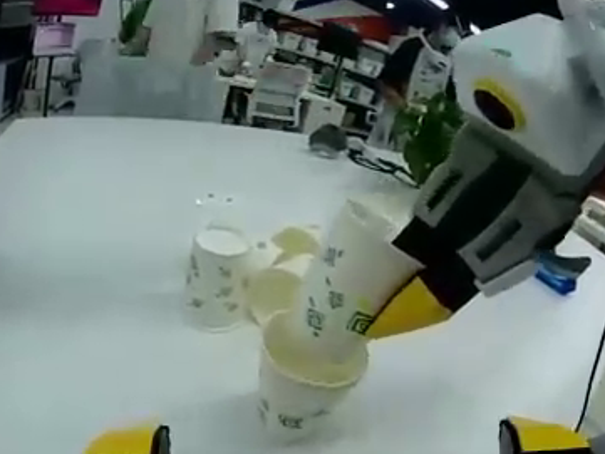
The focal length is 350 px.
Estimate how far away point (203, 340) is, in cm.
32.2
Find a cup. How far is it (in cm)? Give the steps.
Pixel: (302, 389)
Opposite edges: (259, 368), (343, 398)
Apparent size = √((343 - 259)² + (398 - 368)²) = 89 px
Real size ≈ 5.9 cm
Depth = focal length · real size / apparent size = 350 · 5.9 / 89 = 23.2 cm
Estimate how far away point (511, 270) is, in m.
0.161
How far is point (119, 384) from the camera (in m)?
0.245
